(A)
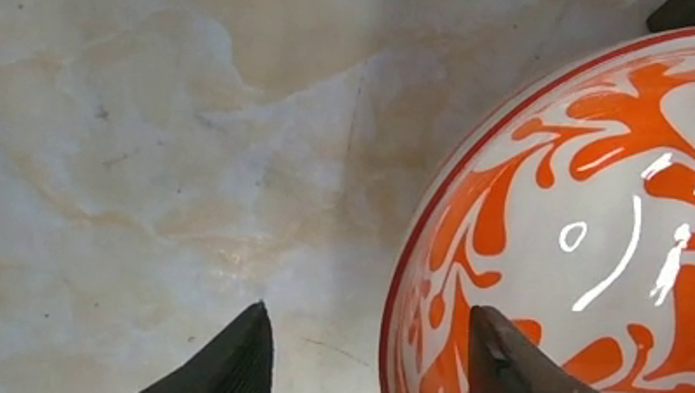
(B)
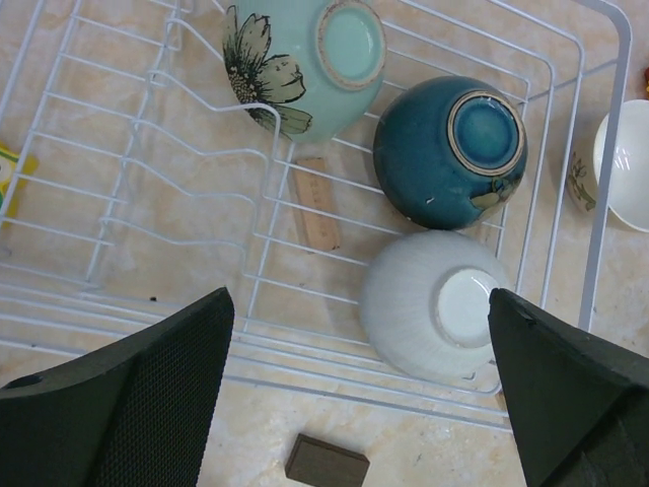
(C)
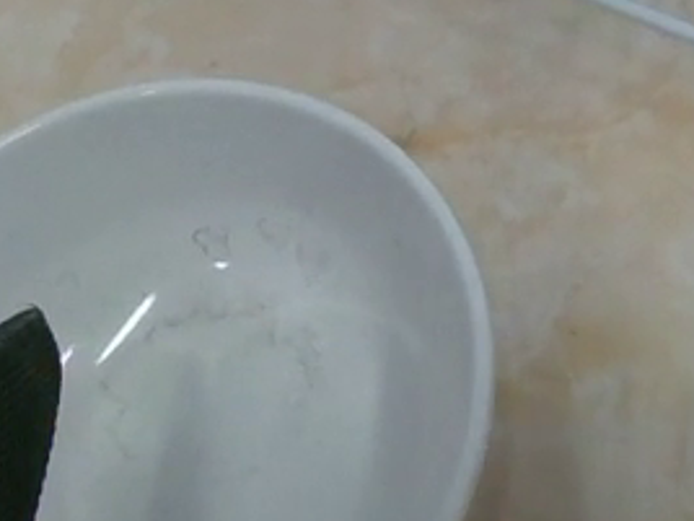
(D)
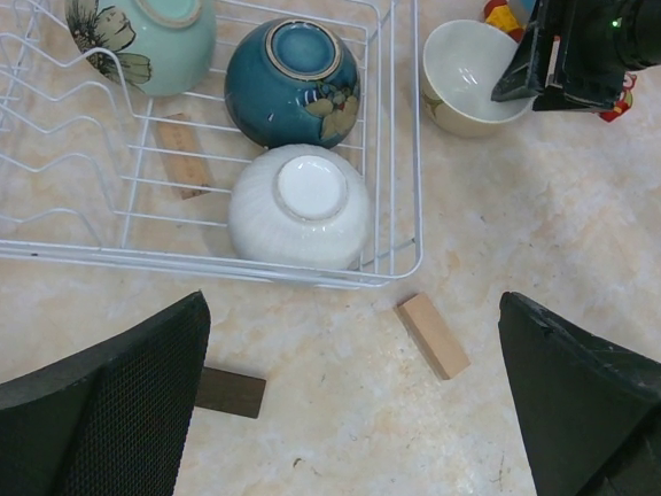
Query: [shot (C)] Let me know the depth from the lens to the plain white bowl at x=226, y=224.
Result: approximately 8 inches
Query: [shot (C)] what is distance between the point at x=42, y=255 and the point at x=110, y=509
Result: approximately 2 inches
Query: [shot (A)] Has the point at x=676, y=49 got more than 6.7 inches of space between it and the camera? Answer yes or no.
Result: no
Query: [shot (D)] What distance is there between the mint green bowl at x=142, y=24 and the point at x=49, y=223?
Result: approximately 7 inches
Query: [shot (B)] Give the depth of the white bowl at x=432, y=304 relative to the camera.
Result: approximately 11 inches
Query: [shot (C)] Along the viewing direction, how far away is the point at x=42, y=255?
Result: approximately 8 inches
